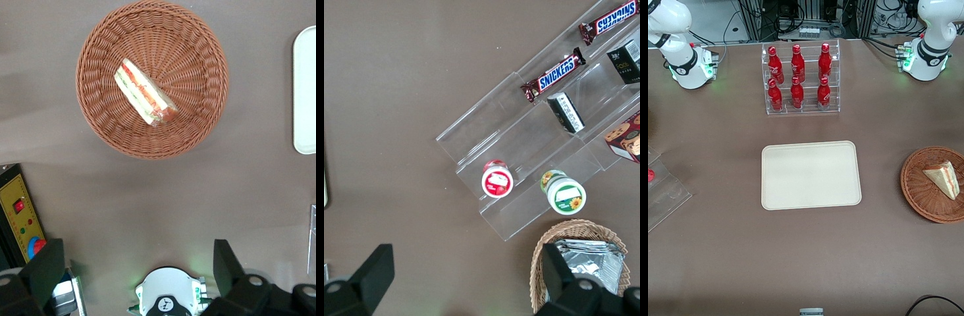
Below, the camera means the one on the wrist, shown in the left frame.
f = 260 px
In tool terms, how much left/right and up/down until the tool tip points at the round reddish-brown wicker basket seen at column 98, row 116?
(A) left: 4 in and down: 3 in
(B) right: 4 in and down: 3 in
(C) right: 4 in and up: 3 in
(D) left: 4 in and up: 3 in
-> D
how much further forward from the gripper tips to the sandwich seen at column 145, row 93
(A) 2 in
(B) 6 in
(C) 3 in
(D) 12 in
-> D
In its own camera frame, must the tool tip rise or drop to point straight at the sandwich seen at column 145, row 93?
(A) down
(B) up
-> B
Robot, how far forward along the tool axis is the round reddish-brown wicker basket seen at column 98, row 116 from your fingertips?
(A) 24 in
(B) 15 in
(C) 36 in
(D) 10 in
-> B
